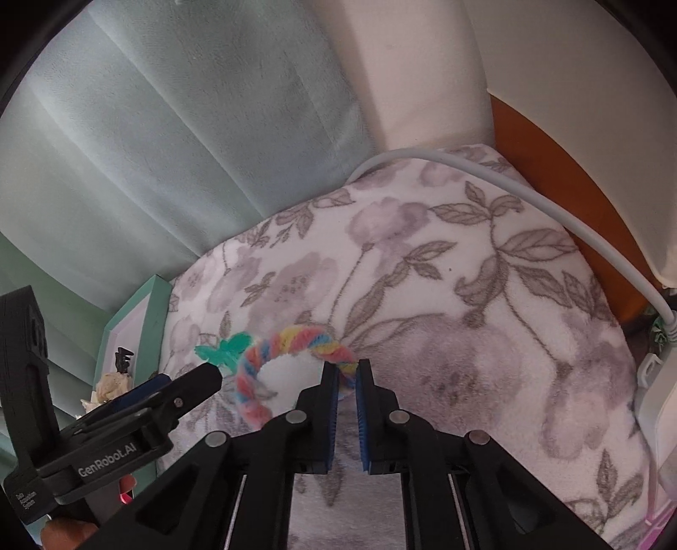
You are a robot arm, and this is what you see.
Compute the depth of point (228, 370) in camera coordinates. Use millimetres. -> 184 millimetres
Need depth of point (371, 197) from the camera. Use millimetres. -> 203 millimetres
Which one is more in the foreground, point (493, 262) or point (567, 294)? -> Point (567, 294)
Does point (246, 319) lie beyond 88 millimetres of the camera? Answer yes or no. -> Yes
